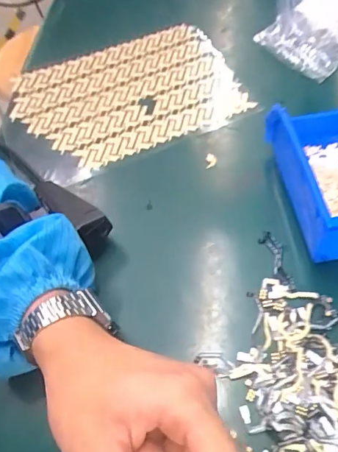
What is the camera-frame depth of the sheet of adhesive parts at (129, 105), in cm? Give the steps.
Opposite edges: (8, 146), (225, 59)
True size parallel to the image plane ≈ 25.0 cm
Size in the image = √((225 − 8)² + (146 − 59)²) = 234 px
Focal length ≈ 420 px
Distance = focal length × true size / size in the image = 420 × 25.0 / 234 = 44.9 cm
